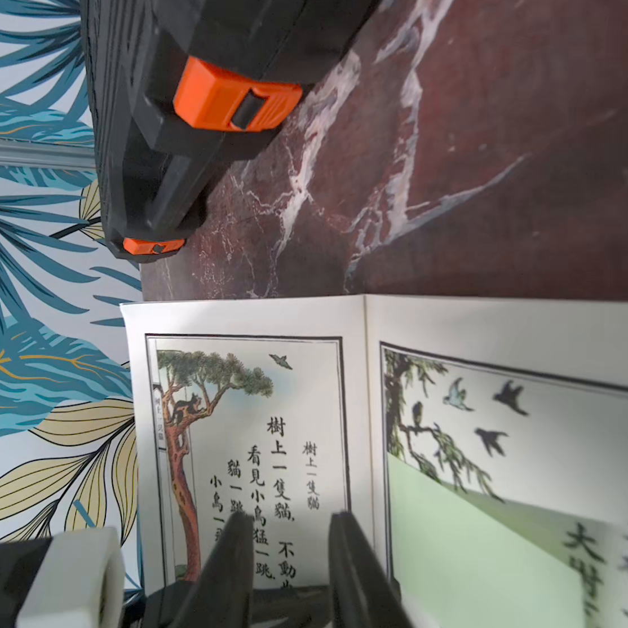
Prompt: If this photo were mirrored top-to-bottom, would the page at (250, 395) appear on the left or right of the book at (577, 463)?
Response: left

Prompt: In 'the book at (577, 463) is ___ the camera than the page at (250, 395)', which phrase, farther from or closer to, would make the sentence right?
Response: closer to

Prompt: If I tell the robot to shift its gripper rightward in the camera frame, will that help it reach the book at (577, 463)?
Response: yes

Prompt: To bring the pale green sticky note at (498, 592) to the middle of the view, should the image content be dragged left or right?
Response: left

Prompt: After rotating the image a quarter turn to the left, would the page at (250, 395) sit above or below the pale green sticky note at (498, 592)?
Response: below

Prompt: If the page at (250, 395) is ranked as less distant from the camera than the pale green sticky note at (498, 592), is that ranking wrong or correct?
Response: wrong

